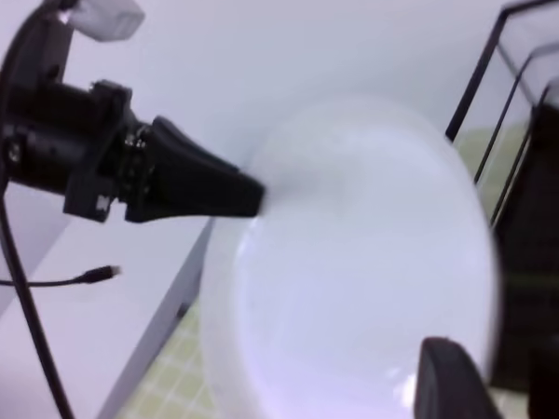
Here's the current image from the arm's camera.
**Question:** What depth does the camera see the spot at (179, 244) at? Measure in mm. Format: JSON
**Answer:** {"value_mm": 712}

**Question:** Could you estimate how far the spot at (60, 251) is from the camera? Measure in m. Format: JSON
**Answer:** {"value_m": 0.895}

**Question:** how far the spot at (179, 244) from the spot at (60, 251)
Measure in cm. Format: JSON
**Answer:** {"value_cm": 28.9}

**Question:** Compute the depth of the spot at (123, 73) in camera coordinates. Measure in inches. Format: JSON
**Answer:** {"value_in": 33.0}

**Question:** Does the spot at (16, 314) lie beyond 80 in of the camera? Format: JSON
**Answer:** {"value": false}

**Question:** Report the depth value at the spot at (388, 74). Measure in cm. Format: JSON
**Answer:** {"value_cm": 66.7}

